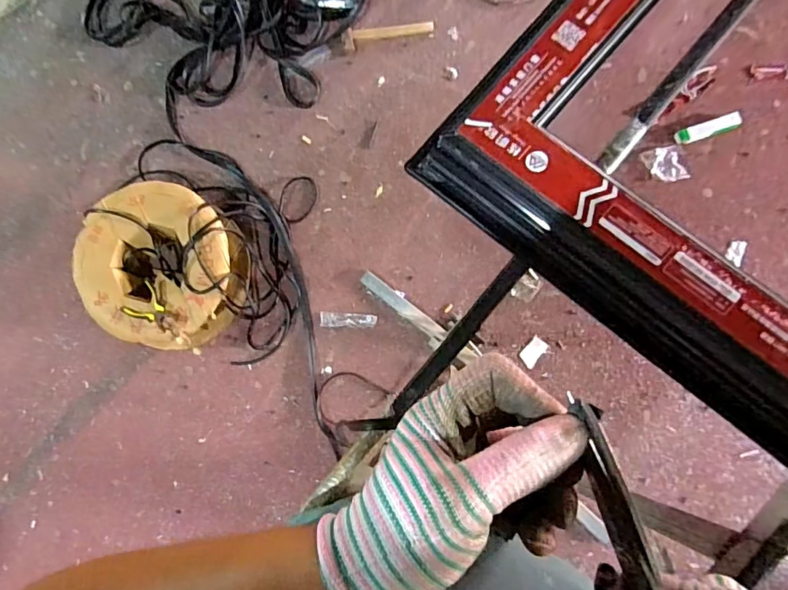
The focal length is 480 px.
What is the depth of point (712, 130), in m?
1.40
